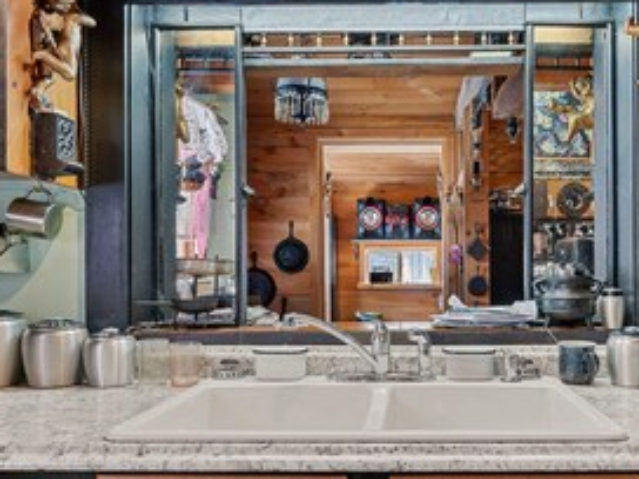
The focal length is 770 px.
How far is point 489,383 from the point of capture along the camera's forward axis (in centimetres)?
182

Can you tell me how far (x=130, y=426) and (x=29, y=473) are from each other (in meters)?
0.18

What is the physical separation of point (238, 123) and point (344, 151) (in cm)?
31

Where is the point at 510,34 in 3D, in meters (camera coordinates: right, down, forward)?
(0.52, -0.56, 2.11)

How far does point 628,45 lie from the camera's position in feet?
6.70

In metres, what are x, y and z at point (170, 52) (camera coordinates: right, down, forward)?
(-0.41, -0.52, 2.19)

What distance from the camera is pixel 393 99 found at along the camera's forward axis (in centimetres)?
220

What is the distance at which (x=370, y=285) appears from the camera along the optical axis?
7.22 feet

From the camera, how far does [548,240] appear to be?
211 cm

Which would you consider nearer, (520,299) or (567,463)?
(567,463)

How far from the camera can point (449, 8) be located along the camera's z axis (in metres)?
2.09

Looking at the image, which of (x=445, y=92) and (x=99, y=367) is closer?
(x=99, y=367)

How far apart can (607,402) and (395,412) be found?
18.7 inches

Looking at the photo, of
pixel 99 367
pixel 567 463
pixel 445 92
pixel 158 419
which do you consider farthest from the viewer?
pixel 445 92

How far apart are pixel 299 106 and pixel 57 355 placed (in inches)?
37.1

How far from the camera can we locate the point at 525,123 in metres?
2.14

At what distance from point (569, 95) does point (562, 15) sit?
21cm

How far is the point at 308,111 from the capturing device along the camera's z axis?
2220 millimetres

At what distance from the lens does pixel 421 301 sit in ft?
7.14

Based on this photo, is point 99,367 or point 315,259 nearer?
point 99,367

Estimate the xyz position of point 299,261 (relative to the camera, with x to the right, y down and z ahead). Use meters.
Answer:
(-0.05, 0.07, 2.19)

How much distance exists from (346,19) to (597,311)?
3.37ft

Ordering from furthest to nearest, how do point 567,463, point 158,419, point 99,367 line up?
point 99,367
point 158,419
point 567,463
